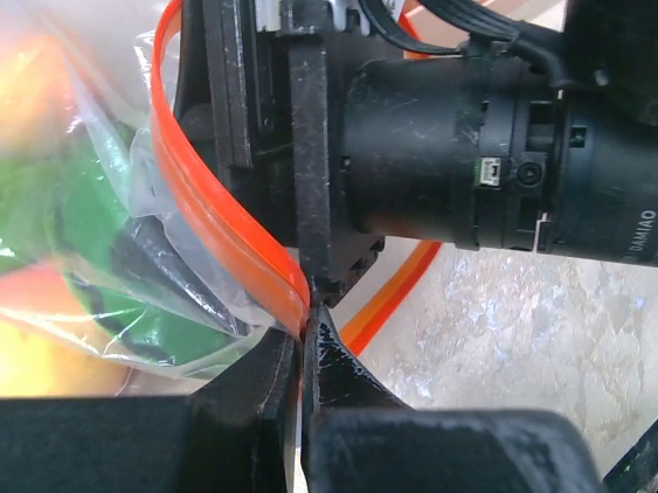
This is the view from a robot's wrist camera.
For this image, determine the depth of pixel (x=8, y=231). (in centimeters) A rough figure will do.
23 cm
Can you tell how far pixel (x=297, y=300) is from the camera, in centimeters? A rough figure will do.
13 cm
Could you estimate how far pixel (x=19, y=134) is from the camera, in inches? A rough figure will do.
10 in
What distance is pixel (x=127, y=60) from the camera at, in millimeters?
269 mm
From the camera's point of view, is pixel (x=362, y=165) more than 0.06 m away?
yes
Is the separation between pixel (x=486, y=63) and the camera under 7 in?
yes
